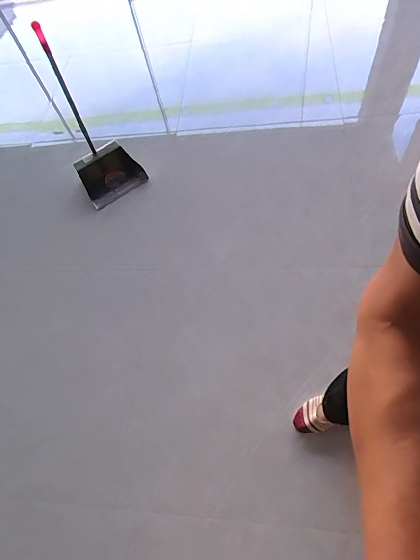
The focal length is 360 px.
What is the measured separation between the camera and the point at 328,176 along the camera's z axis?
1.651 meters

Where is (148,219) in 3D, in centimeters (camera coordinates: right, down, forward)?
(-26.9, -26.5, 155.4)

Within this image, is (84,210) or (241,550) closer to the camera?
(241,550)

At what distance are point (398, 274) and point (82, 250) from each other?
134.2 cm

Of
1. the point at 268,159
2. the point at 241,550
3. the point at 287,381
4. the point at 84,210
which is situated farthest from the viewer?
the point at 268,159

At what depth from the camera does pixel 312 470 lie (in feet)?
3.337

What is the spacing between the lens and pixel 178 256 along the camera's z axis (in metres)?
1.450

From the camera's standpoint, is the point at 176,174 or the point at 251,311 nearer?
the point at 251,311

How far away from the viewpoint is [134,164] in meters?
1.684

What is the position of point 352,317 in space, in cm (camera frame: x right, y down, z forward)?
(48.0, 12.5, 119.6)

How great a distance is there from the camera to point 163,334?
51.69 inches

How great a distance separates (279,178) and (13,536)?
163.9cm

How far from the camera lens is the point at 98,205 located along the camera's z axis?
1.576m

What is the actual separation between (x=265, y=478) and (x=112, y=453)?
46.4 centimetres

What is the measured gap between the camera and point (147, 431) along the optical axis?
1.106 metres

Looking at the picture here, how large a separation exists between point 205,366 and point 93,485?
0.486 metres

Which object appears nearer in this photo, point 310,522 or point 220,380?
point 310,522

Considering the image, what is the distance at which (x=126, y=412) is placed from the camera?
1.157 meters

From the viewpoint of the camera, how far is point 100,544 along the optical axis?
0.967 m

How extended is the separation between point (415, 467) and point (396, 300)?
11.6 centimetres

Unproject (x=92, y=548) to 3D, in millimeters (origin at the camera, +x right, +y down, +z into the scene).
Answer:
(-317, 730, 963)

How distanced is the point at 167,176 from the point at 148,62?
1.286 m

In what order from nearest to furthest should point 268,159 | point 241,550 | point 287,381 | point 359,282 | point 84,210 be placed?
point 241,550 → point 287,381 → point 359,282 → point 84,210 → point 268,159
